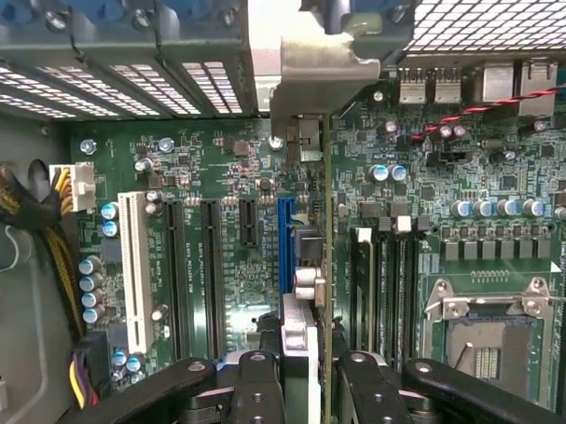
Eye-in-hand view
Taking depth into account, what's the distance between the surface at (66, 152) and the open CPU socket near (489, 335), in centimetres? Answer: Roughly 26.2 cm.
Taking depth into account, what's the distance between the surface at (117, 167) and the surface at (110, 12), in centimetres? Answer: Roughly 12.7 cm.
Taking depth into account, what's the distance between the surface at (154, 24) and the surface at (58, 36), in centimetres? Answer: Roughly 2.3 cm.
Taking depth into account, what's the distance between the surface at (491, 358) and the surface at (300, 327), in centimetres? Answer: Roughly 15.0 cm.
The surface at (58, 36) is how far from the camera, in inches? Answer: Estimated at 3.4 in.
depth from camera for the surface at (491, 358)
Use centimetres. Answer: That's 21.3 cm.
